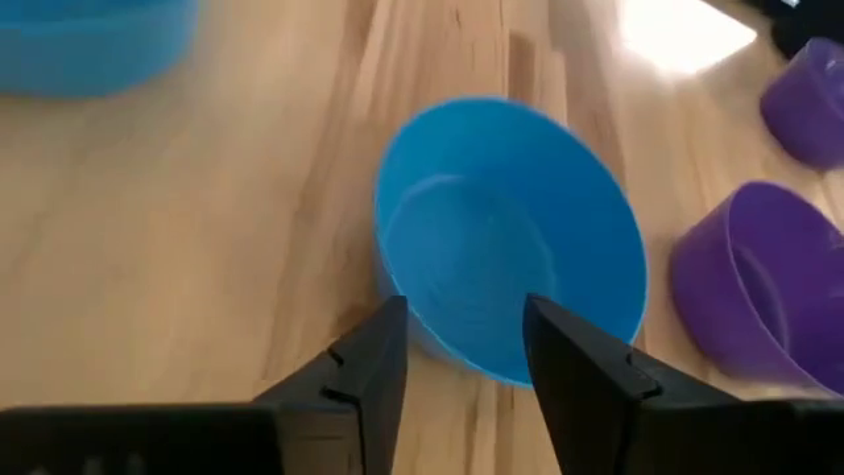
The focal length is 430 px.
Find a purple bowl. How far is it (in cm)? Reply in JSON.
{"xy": [757, 259], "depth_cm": 27.5}
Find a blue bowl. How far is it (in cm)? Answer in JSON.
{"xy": [505, 222], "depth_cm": 20.9}
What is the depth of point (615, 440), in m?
0.064
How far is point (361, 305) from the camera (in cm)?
17.1
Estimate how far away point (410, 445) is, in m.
0.158
